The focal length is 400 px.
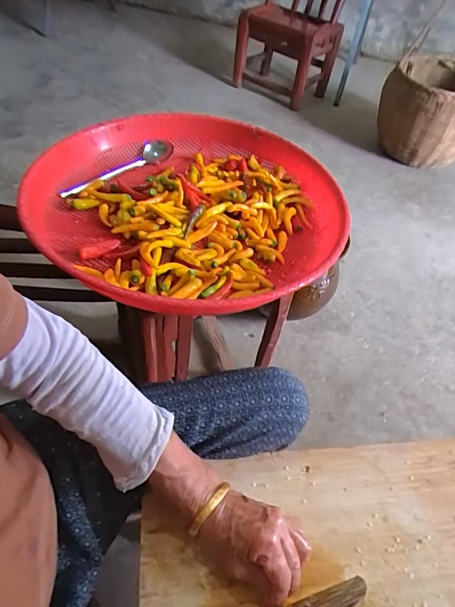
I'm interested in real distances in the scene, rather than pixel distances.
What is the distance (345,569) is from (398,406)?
0.55m

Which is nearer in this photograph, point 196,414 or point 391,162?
point 196,414

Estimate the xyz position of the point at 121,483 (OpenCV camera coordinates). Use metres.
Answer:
(-0.105, 0.179, 0.397)

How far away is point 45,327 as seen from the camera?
0.35 metres

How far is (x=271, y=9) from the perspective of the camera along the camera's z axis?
2.35 metres

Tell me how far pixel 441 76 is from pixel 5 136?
1762mm

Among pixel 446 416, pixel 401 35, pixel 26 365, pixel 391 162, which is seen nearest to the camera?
pixel 26 365

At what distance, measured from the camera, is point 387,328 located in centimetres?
105.8

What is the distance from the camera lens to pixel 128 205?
609mm

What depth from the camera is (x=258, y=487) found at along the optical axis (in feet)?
1.50

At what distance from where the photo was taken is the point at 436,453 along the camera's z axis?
1.665 ft

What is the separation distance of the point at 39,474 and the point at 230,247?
0.38m

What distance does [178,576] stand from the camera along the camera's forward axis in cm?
39.8

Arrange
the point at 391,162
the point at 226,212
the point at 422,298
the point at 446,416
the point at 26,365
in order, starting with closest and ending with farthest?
the point at 26,365, the point at 226,212, the point at 446,416, the point at 422,298, the point at 391,162

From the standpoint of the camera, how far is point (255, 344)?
992 millimetres

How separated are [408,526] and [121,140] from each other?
74.3 cm

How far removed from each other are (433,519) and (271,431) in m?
0.22

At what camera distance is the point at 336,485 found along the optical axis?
1.536 ft

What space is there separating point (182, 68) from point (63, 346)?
2.23 m

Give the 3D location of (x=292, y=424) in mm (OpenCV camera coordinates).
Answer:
(75, 137, 454)

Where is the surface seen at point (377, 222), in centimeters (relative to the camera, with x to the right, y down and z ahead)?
(49.8, -27.0, 132.6)

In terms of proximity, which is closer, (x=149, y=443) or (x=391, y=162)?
(x=149, y=443)

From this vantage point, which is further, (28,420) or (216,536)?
(28,420)
